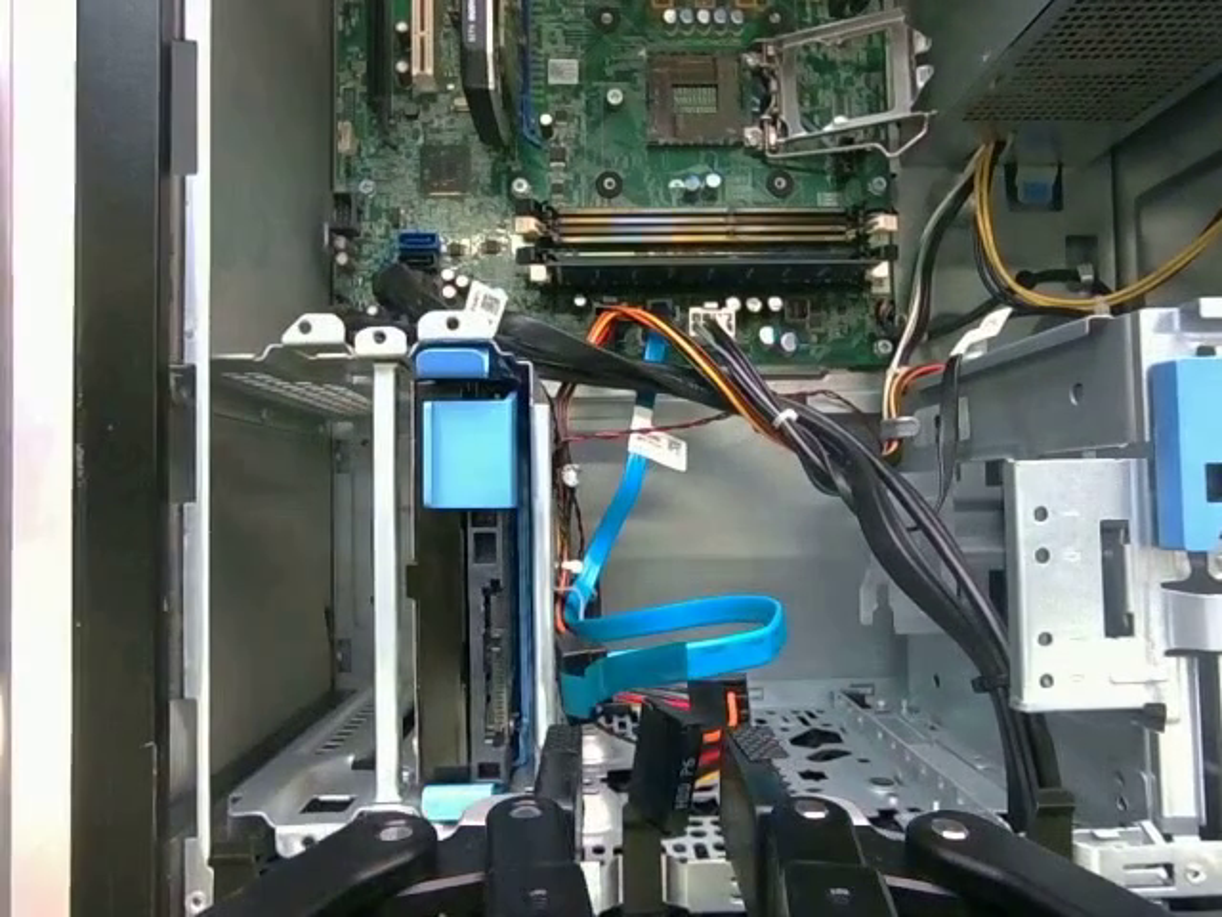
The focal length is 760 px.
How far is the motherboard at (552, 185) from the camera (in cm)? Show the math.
Actual size ≈ 24.2 cm
Endpoints: (335, 185), (890, 185)
Apparent size = 890 − 335 = 555 px
Depth = focal length × actual size / apparent size = 760 × 24.2 / 555 = 33.1 cm
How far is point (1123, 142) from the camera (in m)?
0.33
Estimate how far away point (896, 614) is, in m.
0.28
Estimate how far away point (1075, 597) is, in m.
0.18
